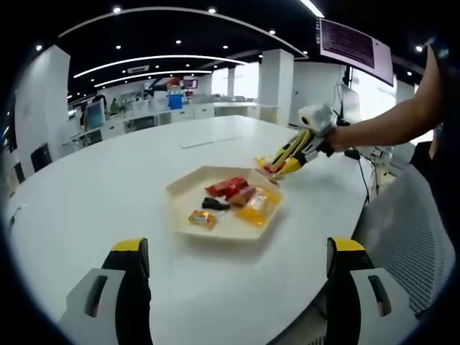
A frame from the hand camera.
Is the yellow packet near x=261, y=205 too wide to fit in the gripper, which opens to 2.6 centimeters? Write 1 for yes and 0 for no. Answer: 1
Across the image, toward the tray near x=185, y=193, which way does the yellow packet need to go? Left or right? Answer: Left.
